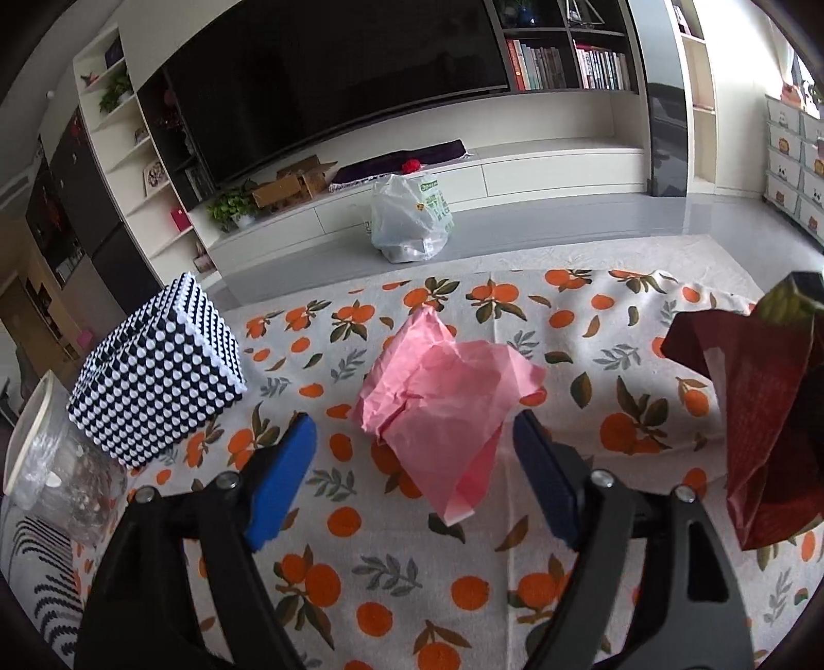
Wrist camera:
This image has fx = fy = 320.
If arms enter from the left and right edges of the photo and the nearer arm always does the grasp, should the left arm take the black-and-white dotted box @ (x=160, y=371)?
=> Yes
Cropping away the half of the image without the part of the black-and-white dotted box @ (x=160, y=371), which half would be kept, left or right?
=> Left
